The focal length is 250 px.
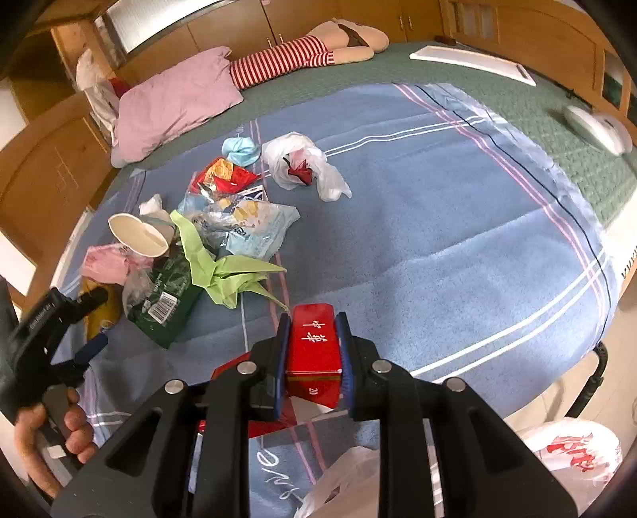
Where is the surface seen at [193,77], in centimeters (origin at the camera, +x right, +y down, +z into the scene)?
(-45.5, -67.5, 64.0)

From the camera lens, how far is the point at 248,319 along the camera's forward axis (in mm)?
217

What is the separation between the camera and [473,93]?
39.1cm

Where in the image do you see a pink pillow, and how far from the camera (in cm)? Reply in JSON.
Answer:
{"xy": [175, 103], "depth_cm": 62.1}

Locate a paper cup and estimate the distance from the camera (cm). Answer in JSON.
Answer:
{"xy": [137, 235], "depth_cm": 23.2}

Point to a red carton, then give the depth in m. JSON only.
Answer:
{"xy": [314, 346], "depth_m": 0.095}

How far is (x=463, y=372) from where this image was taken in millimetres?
147

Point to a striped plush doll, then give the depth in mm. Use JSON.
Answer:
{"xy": [302, 55], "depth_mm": 723}

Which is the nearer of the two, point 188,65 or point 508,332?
point 508,332

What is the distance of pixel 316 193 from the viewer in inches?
11.48

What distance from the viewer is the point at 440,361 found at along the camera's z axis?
156mm

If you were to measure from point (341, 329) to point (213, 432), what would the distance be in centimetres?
6.8

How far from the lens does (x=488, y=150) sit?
0.267 m

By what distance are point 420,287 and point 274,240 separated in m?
0.150

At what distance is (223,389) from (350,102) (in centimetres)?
53.6

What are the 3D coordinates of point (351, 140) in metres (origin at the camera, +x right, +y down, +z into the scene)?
(0.056, -0.183, 0.344)

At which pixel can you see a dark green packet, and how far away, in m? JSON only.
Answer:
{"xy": [167, 307], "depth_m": 0.199}

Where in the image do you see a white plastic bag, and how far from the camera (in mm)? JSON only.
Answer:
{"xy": [298, 163], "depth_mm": 274}

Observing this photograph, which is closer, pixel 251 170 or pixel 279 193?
pixel 279 193

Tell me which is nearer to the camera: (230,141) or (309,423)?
(309,423)

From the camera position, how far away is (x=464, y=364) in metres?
0.149

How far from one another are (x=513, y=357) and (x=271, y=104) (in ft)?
2.344

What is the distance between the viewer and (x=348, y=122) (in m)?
0.383
